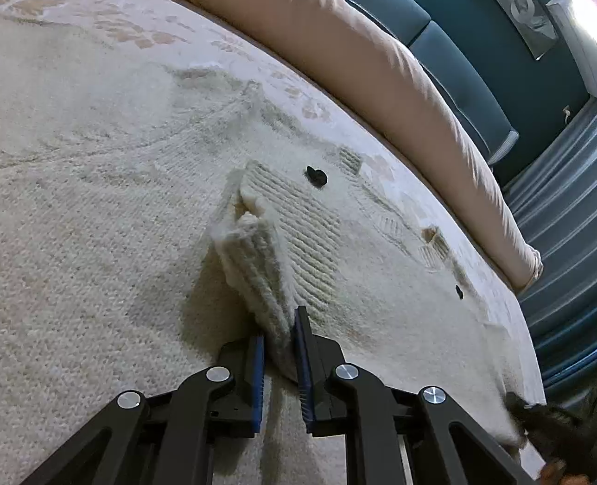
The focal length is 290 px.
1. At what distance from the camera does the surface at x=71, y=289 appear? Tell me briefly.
I'd estimate 6.4 centimeters.
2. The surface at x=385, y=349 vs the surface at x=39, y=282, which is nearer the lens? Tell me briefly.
The surface at x=39, y=282 is closer.
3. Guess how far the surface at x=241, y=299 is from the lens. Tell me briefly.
It's 10.8 centimeters away.
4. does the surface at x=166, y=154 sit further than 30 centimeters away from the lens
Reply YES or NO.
NO
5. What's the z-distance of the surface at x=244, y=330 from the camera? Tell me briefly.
About 10.0 centimeters.
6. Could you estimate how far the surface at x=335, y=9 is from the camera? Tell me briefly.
43.1 centimeters from the camera.
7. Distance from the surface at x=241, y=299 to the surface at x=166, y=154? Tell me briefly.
Roughly 7.8 centimeters in a straight line.
